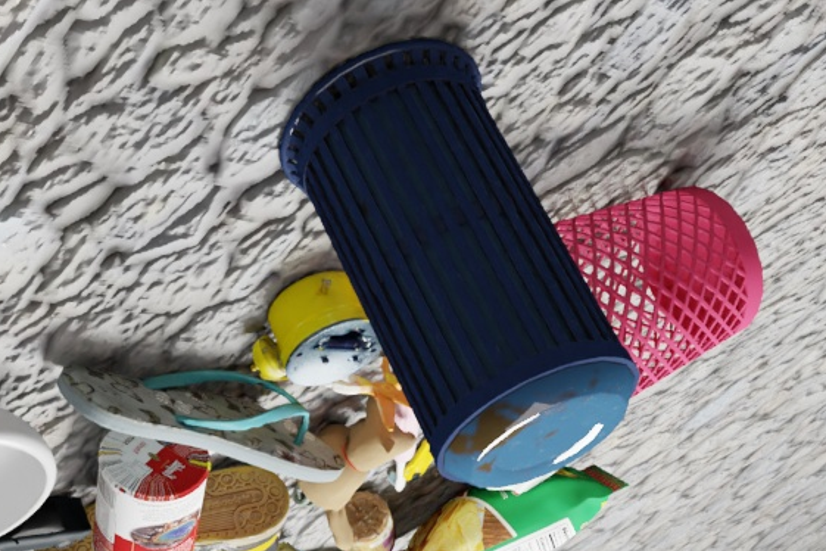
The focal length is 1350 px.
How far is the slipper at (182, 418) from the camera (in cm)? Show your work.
Edge pixels: (57, 382), (342, 460)
Physical span across the view ≈ 22.6 cm
Span in the image = sqrt((342 - 57)^2 + (460 - 382)^2) = 295 px
Distance = focal length * physical span / span in the image = 1350 * 22.6 / 295 = 103.4 cm
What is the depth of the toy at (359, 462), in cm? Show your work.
Edge pixels: (402, 406), (330, 529)
Physical span across the view ≈ 12.6 cm
Span in the image = sqrt((402 - 330)^2 + (529 - 406)^2) = 143 px
Distance = focal length * physical span / span in the image = 1350 * 12.6 / 143 = 119.0 cm
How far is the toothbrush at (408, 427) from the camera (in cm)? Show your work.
Edge pixels: (403, 395), (403, 488)
Physical span across the view ≈ 8.8 cm
Span in the image = 488 - 395 = 93 px
Distance = focal length * physical span / span in the image = 1350 * 8.8 / 93 = 127.7 cm
